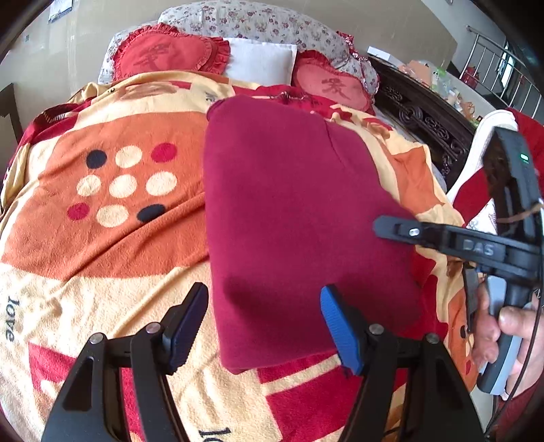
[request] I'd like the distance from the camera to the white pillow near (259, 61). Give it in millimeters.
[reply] Roughly 544 mm from the viewpoint.
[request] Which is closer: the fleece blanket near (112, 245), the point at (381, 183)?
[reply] That's the fleece blanket near (112, 245).
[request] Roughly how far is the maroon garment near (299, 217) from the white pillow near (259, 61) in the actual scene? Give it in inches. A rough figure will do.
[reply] 28 in or so.
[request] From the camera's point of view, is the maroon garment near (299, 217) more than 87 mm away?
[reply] Yep.
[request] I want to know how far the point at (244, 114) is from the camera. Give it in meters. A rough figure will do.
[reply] Estimated at 0.18 m.
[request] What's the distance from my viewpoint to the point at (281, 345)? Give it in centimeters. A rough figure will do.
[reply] 12 cm, roughly.
